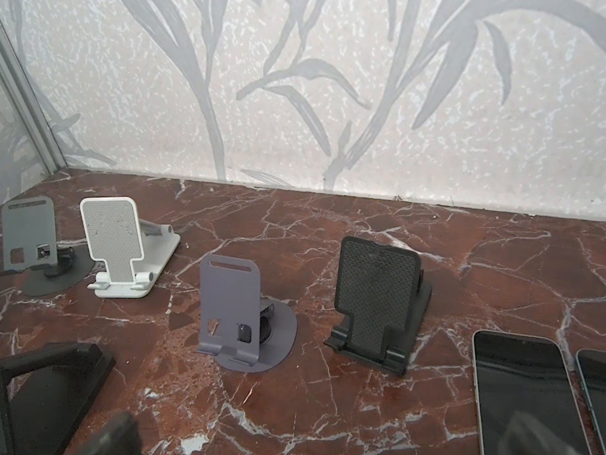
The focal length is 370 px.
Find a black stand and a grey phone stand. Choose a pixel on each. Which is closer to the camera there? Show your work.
Black stand: pixel (383, 291), depth ~ 30.7 cm
Grey phone stand: pixel (24, 248), depth ~ 42.6 cm
Compare the depths: 30.7 < 42.6
Answer: black stand
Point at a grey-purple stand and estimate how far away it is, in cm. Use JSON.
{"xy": [238, 312], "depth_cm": 31.5}
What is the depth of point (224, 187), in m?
0.614
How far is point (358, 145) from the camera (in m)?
0.566
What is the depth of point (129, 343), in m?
0.375
